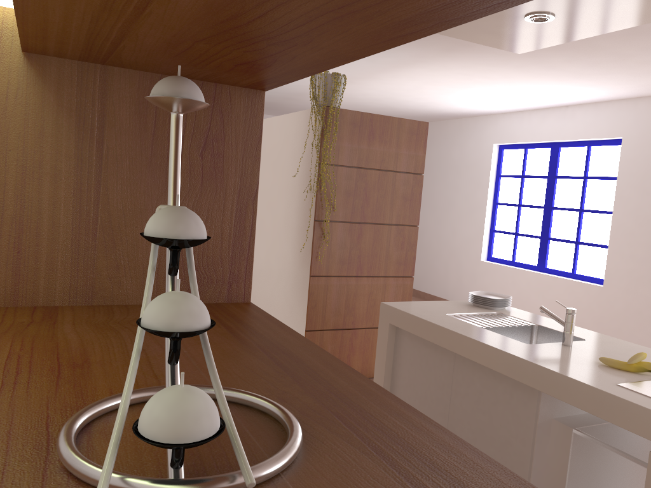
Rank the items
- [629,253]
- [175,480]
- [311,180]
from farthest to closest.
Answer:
[629,253] > [311,180] > [175,480]

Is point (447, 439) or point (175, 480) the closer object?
point (175, 480)

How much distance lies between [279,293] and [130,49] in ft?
13.3

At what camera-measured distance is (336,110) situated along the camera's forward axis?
13.0 feet

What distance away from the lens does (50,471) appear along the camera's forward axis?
28 cm

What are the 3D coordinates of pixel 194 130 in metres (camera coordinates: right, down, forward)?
(-0.15, -0.13, 0.66)

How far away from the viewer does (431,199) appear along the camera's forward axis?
791 cm

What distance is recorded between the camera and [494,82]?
5.03 meters

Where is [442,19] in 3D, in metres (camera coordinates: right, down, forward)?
(0.07, -0.14, 0.36)

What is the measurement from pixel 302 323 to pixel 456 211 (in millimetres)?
3932

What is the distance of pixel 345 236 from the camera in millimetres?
4114

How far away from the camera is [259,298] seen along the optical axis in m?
4.94

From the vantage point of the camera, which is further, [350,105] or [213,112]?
[350,105]

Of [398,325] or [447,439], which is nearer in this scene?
[447,439]

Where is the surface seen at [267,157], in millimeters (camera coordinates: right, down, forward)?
(-496, -743, 4860)

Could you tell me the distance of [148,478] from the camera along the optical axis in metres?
0.26

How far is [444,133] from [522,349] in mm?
5644

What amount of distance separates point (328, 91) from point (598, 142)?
3.25 m

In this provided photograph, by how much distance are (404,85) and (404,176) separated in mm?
1618

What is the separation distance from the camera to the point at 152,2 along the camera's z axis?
38 cm

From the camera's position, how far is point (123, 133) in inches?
24.7

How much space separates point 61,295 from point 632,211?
557cm

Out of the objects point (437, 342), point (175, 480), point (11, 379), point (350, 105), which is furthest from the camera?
point (350, 105)
